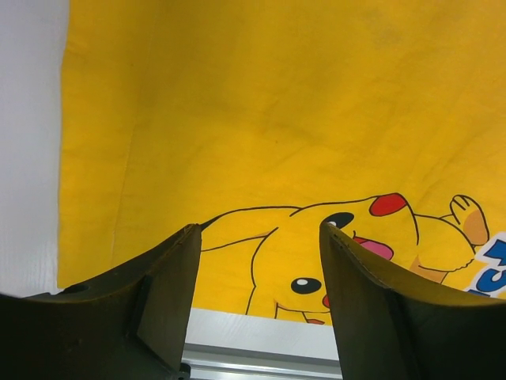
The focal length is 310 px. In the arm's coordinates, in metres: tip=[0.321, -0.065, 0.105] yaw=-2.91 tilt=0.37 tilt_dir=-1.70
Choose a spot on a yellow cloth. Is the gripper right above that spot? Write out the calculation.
Yellow cloth: pixel (208, 108)
Going straight down, the gripper lands at: (243, 158)
Offset right in the picture ~ -0.022 m
Offset up in the picture ~ 0.037 m
Picture right, in the arm's axes = (cos(yaw), sin(yaw)) = (cos(-2.91), sin(-2.91)) = (-0.973, -0.230)
Picture up, in the arm's axes = (-sin(yaw), cos(yaw)) = (0.230, -0.973)
Move = offset right * picture right + offset up * picture up = -0.022 * (-0.973, -0.230) + 0.037 * (0.230, -0.973) = (0.030, -0.031) m
New position = tip + move = (0.321, -0.065) + (0.030, -0.031) = (0.351, -0.096) m
Length of the move = sqrt(0.030**2 + (-0.031)**2) = 0.043 m
Lined up (within 0.02 m)? 0.043 >= 0.02, so no
